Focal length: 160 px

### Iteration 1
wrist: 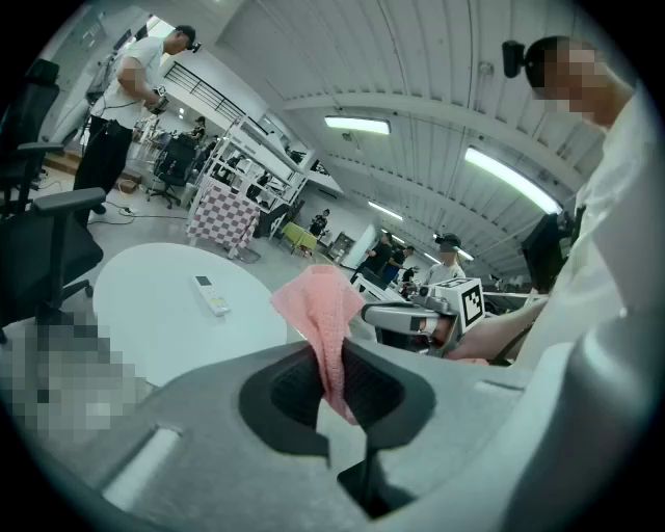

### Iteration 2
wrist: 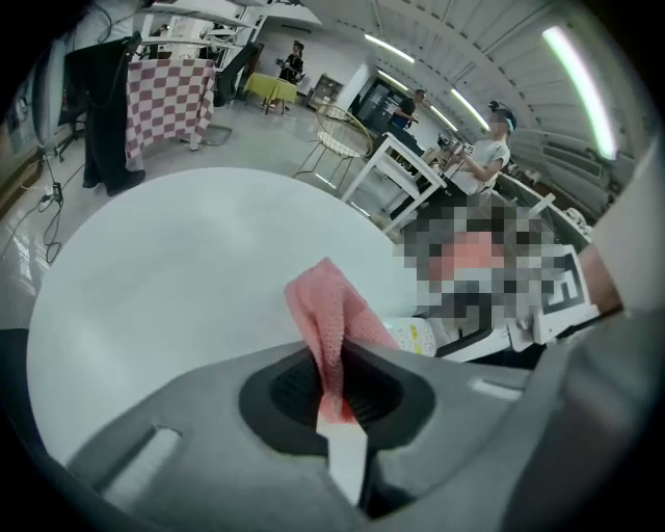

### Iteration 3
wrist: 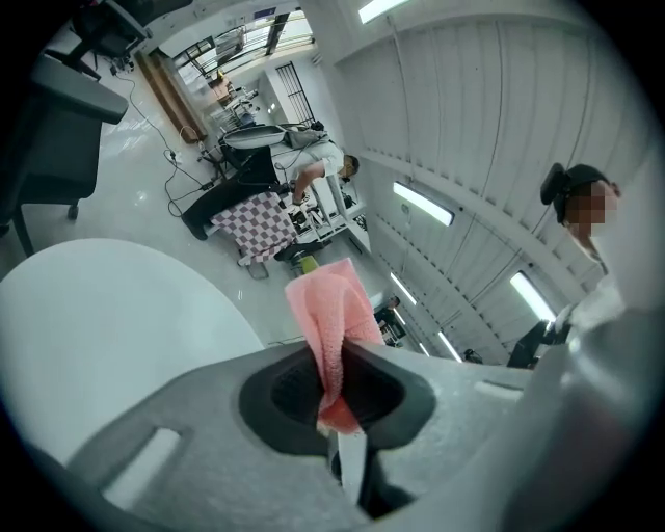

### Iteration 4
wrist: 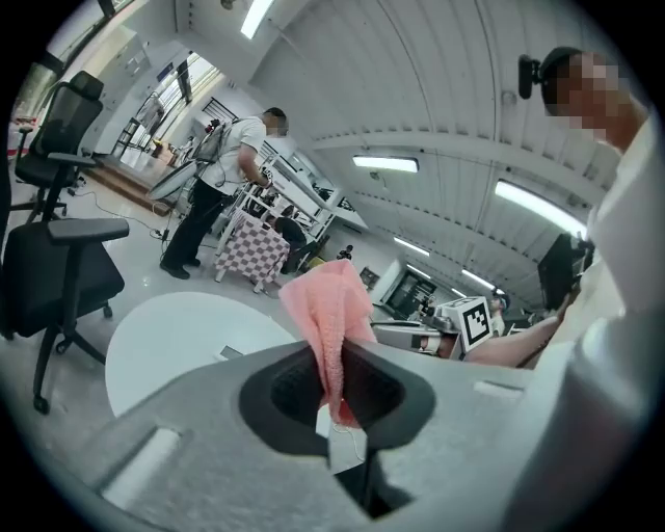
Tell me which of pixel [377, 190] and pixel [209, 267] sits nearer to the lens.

That's pixel [209, 267].

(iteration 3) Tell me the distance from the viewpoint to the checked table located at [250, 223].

Looks like 1.41 meters.

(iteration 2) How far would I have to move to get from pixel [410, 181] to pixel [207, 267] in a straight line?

I get 1.58 meters.

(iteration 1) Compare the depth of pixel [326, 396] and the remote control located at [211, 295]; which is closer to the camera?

The nearer one is pixel [326, 396].

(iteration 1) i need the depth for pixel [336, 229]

The depth is 4.92 meters.

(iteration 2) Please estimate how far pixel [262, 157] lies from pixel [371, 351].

It's about 1.89 meters.

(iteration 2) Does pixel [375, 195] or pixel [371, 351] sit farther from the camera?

That's pixel [375, 195].

